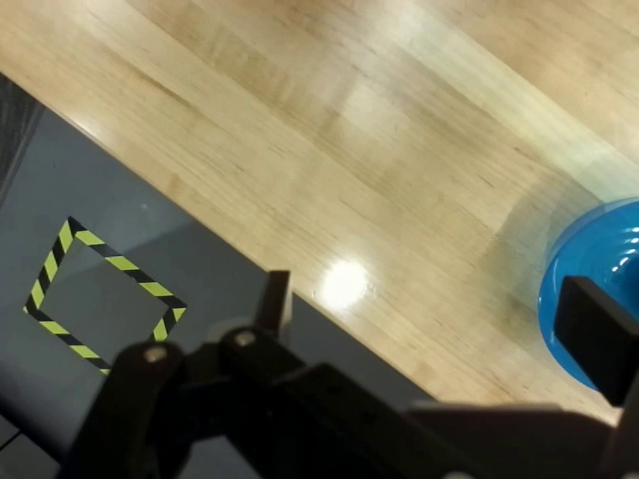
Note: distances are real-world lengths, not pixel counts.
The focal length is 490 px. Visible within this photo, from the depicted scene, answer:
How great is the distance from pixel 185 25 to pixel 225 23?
28mm

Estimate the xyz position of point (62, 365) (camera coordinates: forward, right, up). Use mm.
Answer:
(1914, -982, -484)

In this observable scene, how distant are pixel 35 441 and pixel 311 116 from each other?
2324 millimetres

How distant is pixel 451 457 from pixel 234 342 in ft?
0.184

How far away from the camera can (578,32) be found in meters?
0.263

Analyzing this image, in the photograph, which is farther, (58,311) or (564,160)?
(58,311)

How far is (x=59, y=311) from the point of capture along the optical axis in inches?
71.83

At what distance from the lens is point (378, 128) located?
1.008 ft

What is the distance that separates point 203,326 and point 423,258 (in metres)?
1.443

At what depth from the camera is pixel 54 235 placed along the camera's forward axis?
1.724 meters

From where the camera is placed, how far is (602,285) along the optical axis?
29.9 centimetres

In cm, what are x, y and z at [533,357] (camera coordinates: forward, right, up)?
(33.0, 14.7, -8.1)

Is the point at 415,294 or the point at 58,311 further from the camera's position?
the point at 58,311

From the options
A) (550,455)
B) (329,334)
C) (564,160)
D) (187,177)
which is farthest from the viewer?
(329,334)

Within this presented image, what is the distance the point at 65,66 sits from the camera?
0.351 metres

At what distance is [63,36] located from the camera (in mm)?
344

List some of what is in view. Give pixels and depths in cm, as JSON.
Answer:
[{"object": "bowl", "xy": [630, 247], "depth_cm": 28.8}]

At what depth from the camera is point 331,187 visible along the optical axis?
32.8 centimetres
